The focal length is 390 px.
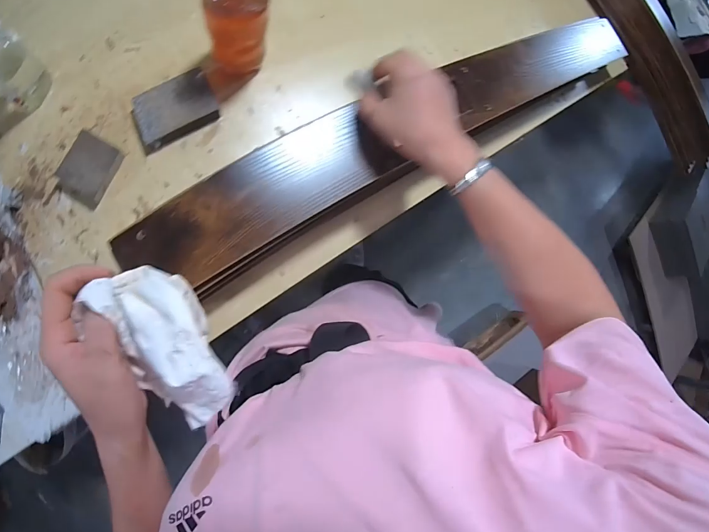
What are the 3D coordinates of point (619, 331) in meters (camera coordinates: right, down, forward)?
(0.207, 0.051, 0.246)

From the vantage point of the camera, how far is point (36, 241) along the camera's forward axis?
361 millimetres

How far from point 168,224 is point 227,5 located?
0.222 meters

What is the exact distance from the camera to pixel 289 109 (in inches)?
17.90

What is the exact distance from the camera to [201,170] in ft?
1.400

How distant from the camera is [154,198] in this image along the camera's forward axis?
409 mm

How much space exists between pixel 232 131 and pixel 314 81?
0.125 meters

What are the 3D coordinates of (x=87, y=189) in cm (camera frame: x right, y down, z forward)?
(-31.5, -8.9, 36.9)

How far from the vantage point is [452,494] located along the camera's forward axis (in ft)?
0.506

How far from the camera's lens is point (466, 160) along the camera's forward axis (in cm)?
34.2

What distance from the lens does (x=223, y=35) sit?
1.099 feet

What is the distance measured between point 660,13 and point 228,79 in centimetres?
90.3

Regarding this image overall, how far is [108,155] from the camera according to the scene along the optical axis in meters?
0.373

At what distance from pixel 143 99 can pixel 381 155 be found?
0.296 meters

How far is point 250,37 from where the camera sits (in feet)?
1.151

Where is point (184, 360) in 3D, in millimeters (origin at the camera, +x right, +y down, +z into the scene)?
(-96, 54, 199)

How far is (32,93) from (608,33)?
96.1cm
